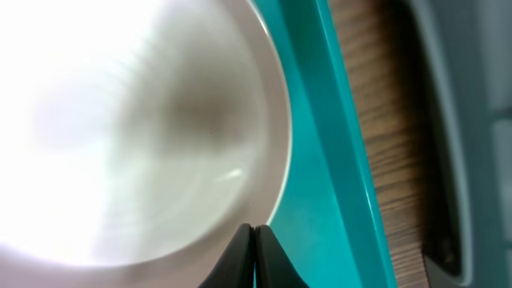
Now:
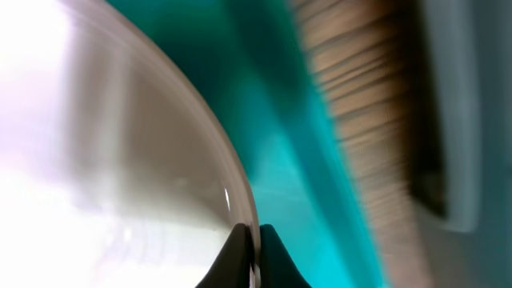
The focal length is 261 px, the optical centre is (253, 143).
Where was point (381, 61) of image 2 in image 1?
[406, 153]
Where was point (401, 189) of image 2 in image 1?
[416, 247]
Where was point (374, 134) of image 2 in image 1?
[398, 203]
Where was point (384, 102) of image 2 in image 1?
[406, 180]
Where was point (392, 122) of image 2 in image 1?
[411, 195]
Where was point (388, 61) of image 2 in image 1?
[411, 153]
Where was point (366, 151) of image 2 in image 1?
[391, 215]
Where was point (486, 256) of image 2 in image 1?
out of view
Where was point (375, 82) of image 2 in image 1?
[401, 166]
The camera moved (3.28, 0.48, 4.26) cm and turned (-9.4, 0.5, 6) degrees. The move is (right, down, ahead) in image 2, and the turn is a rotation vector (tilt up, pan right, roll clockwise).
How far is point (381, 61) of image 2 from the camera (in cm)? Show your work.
Same point in image 1: (406, 153)
Lens distortion: small
With the camera's turn undone = (406, 153) rotated by (9.4, -0.5, -6) degrees = (403, 94)
Parallax in y = 94 - 61 = 33 px
Pixels from centre = 94 - 143 = -49 px
Depth = (focal length × move down - pixels from centre × move ahead) / parallax = (261 × 0.48 - (-49) × 4.26) / 33 = (125.28 - (-208.74)) / 33 = 334.02 / 33 = 10.1 cm
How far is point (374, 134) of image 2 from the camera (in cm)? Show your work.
Same point in image 1: (398, 203)
Lens distortion: small
With the camera's turn undone = (398, 203) rotated by (9.4, -0.5, -6) degrees = (395, 144)
Parallax in x = 395 - 374 = 21 px
Pixels from centre = 395 - 253 = 142 px
Depth = (focal length × move right - pixels from centre × move ahead) / parallax = (261 × 3.28 - 142 × 4.26) / 21 = (856.08 - 604.92) / 21 = 251.16 / 21 = 12.0 cm
